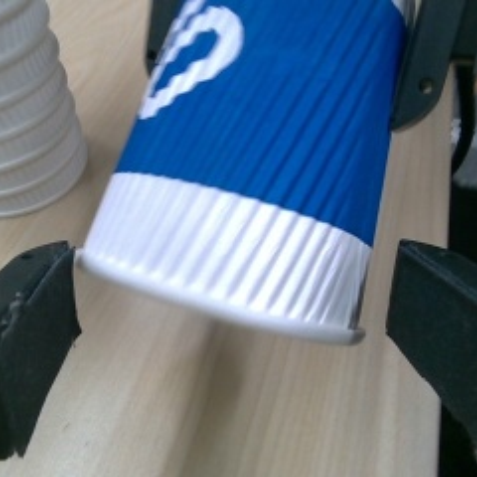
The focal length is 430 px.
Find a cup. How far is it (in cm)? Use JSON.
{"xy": [233, 231], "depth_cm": 8.2}
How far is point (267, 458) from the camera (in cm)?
14.8
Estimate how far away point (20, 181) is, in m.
0.20
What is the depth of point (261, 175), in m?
0.09
